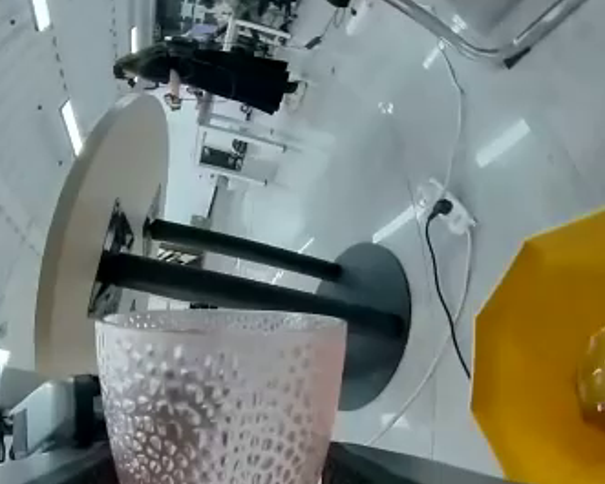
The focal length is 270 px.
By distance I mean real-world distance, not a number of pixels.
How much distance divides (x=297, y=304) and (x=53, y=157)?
459.1 cm

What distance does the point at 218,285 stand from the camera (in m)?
0.583

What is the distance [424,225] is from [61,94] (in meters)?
4.739

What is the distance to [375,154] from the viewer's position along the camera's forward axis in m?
1.093

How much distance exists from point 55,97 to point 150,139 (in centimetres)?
409.7

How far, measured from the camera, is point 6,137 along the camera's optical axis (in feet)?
6.458

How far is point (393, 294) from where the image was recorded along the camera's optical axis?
0.788 metres

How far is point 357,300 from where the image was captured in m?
0.931

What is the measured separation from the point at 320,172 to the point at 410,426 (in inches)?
51.71

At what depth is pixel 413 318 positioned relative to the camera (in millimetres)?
706

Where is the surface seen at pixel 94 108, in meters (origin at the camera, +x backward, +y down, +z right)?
(-4.050, -2.700, -3.548)

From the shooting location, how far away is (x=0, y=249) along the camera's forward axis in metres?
2.095

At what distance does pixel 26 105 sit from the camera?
2207mm

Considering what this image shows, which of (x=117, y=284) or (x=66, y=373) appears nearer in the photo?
(x=66, y=373)

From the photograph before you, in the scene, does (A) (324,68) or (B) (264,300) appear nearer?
(B) (264,300)

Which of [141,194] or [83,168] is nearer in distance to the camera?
[83,168]

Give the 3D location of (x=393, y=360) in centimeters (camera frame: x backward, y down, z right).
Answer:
(-69.1, 29.6, 25.2)
